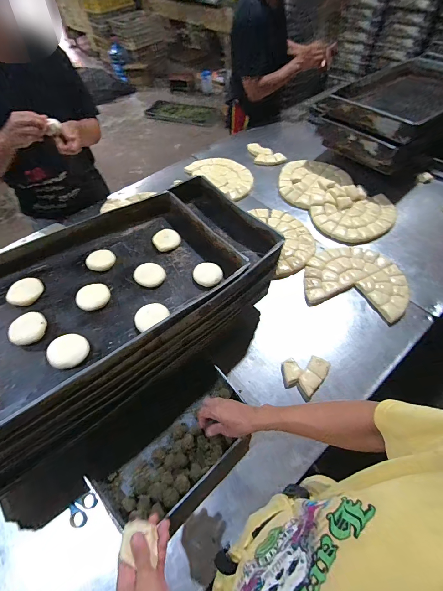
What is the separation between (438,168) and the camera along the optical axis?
1.149m

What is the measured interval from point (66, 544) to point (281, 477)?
466 mm

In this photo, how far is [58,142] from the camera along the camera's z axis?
0.856 meters

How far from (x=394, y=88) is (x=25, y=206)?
5.351ft

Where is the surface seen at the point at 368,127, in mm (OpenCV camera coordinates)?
(526, -605, 1024)

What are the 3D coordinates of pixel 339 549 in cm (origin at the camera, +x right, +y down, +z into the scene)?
(10.0, 21.5, 24.2)

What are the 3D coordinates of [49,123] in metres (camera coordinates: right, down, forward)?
(-0.493, -0.492, 0.817)

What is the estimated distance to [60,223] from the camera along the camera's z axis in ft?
3.741

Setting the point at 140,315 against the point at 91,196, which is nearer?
the point at 140,315

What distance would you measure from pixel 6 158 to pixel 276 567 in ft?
3.758

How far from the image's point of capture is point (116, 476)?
0.648 m

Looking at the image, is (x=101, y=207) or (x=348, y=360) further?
(x=101, y=207)

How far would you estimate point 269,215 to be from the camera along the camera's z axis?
1081mm

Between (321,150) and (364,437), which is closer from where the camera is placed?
(364,437)

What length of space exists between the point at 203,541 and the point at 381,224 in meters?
1.049

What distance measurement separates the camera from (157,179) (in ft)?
4.117

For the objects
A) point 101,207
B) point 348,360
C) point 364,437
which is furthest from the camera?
point 101,207

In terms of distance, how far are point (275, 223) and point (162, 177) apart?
0.576 meters

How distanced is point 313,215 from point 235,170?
38.6 centimetres

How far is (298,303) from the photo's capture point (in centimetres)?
87.7

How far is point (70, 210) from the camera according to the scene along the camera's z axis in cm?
116.8

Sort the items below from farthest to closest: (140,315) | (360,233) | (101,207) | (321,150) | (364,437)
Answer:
(321,150)
(101,207)
(360,233)
(140,315)
(364,437)

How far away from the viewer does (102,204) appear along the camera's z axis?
1.151 m
